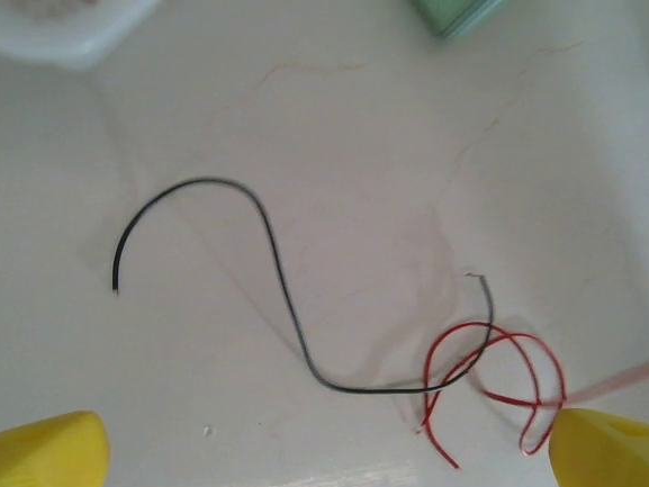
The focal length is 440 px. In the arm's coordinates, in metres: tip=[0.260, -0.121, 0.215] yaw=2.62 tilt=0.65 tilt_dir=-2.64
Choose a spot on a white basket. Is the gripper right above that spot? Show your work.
White basket: at (70, 34)
Spot straight below the gripper: (211, 352)
Gap right in the image ≈ -0.080 m
Gap up in the image ≈ 0.171 m
Image right, in the arm's axes = (cos(yaw), sin(yaw)) = (cos(2.62), sin(2.62)) = (-0.867, 0.498)
Image up, in the arm's axes = (-sin(yaw), cos(yaw)) = (-0.498, -0.867)
Move = gap right * image right + gap up * image up = -0.080 * (-0.867, 0.498) + 0.171 * (-0.498, -0.867) = (-0.016, -0.188) m
New position = tip + move = (0.260, -0.121) + (-0.016, -0.188) = (0.244, -0.309) m
Distance to move = sqrt((-0.016)^2 + (-0.188)^2) = 0.189 m
Lined up (within 0.02 m)? 0.189 >= 0.02, so no
